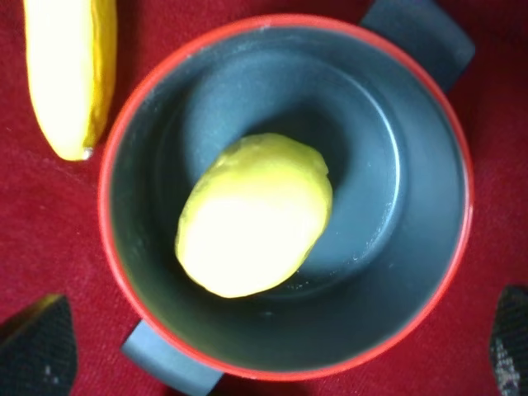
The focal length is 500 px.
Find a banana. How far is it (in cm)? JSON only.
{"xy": [70, 74], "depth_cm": 23.5}
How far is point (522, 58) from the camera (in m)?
0.267
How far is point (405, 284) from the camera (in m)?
0.226
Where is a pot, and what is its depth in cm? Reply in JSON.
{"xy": [429, 247], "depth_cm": 22.6}
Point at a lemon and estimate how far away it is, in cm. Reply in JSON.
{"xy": [254, 214], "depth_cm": 20.6}
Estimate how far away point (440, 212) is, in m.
0.225
